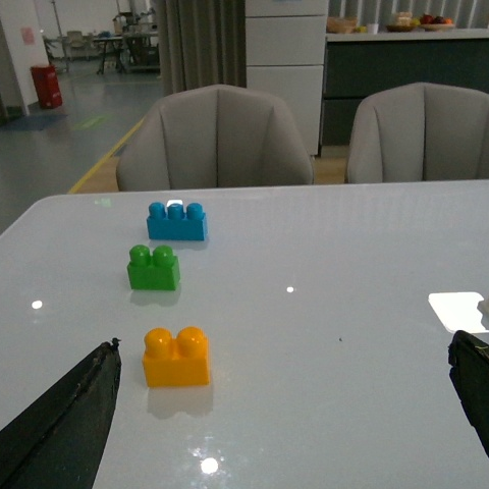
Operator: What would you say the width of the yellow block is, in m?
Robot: 0.065 m
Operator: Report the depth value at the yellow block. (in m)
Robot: 0.396 m
